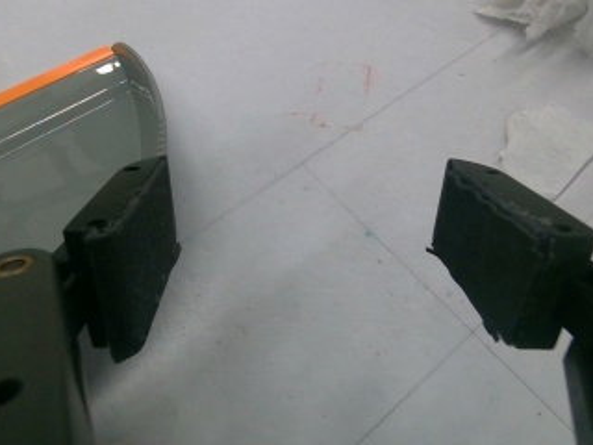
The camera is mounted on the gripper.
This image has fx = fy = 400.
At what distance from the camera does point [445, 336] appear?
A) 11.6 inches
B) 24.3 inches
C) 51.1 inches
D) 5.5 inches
D
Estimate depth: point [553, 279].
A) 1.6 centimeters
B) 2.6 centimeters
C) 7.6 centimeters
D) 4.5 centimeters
C
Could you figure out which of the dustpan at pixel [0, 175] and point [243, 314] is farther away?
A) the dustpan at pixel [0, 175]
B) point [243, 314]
A
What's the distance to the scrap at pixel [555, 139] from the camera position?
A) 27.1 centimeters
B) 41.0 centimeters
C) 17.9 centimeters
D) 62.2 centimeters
C
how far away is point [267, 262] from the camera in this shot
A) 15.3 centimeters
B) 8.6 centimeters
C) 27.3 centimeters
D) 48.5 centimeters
A
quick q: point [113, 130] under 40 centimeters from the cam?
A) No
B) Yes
B
